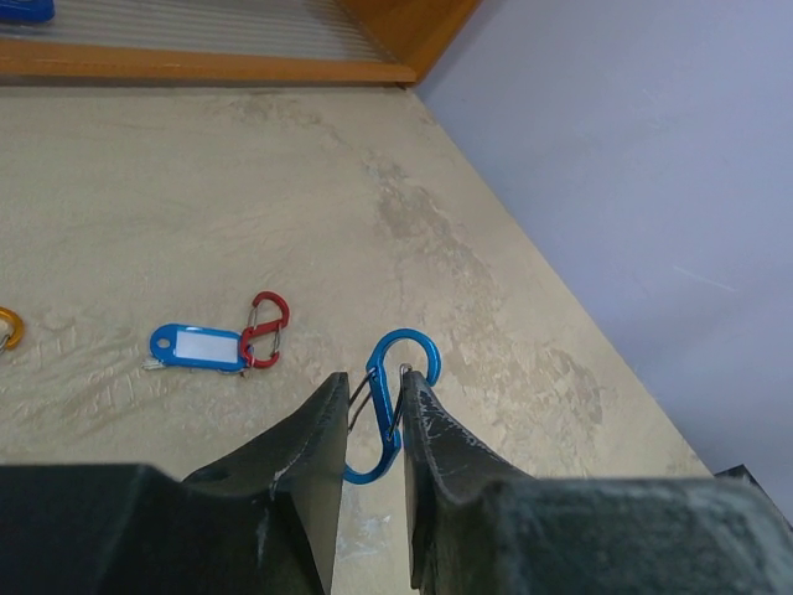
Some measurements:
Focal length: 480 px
1. From the camera's view, if the gripper moved a little rightward, would the space between it and the red carabiner at 265,330 get smaller or larger?
larger
2. If I crop the image to keep only what lies right of the gripper, will the red carabiner at 265,330 still be in the crop?
no
